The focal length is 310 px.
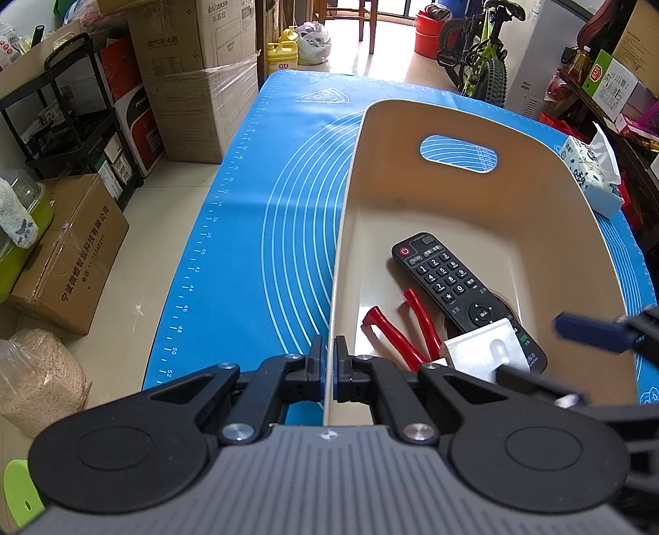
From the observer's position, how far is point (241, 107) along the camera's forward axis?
0.962 meters

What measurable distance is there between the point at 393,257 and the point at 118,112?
94.1cm

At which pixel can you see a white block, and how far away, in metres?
[482, 346], 0.175 metres

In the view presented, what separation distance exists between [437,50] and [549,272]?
2115 mm

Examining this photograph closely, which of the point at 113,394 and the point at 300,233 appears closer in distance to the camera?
the point at 300,233

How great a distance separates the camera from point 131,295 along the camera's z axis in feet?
2.325

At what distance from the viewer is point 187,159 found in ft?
3.211

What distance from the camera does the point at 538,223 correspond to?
25.4cm

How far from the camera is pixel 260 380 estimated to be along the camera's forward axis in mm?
85

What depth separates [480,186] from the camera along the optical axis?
280mm

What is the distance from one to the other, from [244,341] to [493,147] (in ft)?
0.926

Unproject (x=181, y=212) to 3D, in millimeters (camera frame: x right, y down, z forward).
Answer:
(-462, -174, 860)

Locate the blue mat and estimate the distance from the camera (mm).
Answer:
(267, 205), 306 mm

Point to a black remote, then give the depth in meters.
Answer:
(452,283), 0.238 meters

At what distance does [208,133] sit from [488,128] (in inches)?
35.01

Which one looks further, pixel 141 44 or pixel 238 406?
pixel 141 44

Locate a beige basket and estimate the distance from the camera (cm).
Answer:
(452, 198), 29.7 cm

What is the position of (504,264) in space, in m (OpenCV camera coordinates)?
(0.182, -0.005, 0.287)

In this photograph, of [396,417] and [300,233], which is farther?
[300,233]

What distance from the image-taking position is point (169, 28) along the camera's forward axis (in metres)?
0.540

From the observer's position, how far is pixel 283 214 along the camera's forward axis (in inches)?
11.82
